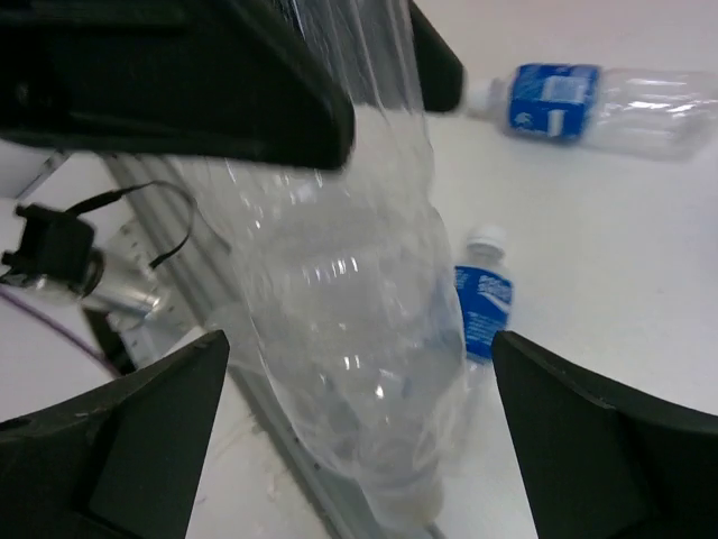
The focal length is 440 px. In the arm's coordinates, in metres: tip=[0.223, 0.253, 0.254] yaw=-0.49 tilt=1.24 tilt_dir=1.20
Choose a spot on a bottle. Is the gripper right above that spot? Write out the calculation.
Bottle: at (654, 115)
Going straight down, the gripper lands at: (463, 404)
Offset right in the picture ≈ 0.201 m
Offset up in the picture ≈ 0.254 m
Picture right, in the arm's axes = (cos(yaw), sin(yaw)) = (cos(-0.49), sin(-0.49)) = (0.882, -0.471)
Picture up, in the arm's axes = (-sin(yaw), cos(yaw)) = (0.471, 0.882)
Move = offset right * picture right + offset up * picture up = 0.201 * (0.882, -0.471) + 0.254 * (0.471, 0.882) = (0.297, 0.129) m
New position = tip + move = (0.223, 0.253) + (0.297, 0.129) = (0.520, 0.382) m
Distance to move = sqrt(0.297^2 + 0.129^2) = 0.324 m
Lined up (within 0.02 m)? 0.324 >= 0.02, so no
